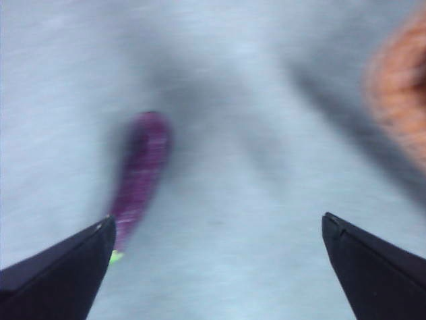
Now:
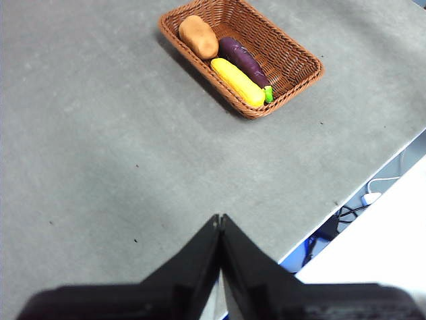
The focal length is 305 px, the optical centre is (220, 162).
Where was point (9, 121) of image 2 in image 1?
[37, 123]
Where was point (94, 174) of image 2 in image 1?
[152, 230]
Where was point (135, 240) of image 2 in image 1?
out of view
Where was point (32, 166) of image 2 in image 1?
[68, 204]
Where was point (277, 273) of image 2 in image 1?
on the gripper
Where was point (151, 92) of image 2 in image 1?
[246, 87]
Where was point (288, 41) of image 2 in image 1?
out of view
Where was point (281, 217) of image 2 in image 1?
out of view
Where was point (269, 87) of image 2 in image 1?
out of view
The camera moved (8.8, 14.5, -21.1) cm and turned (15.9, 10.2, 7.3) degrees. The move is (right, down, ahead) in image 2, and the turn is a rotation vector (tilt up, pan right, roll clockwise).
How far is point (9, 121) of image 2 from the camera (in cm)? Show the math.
In image 1: (37, 123)
Lens distortion: small
With the camera's turn undone = (37, 123) rotated by (-15.9, -10.2, -7.3) degrees = (-49, 240)
Parallax in y = 240 - 121 = 119 px
Pixels from centre = 240 - 162 = 78 px
Depth = (focal length * move down - pixels from centre * move ahead) / parallax = (305 * 14.5 - 78 * (-21.1)) / 119 = (4422.5 - (-1645.8)) / 119 = 6068.3 / 119 = 51.0 cm
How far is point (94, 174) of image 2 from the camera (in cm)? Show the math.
In image 1: (152, 230)
Lens distortion: small
With the camera's turn undone = (152, 230) rotated by (-15.9, -10.2, -7.3) degrees = (97, 349)
Parallax in y = 349 - 174 = 175 px
Pixels from centre = 349 - 162 = 187 px
Depth = (focal length * move down - pixels from centre * move ahead) / parallax = (305 * 14.5 - 187 * (-21.1)) / 175 = (4422.5 - (-3945.7)) / 175 = 8368.2 / 175 = 47.8 cm
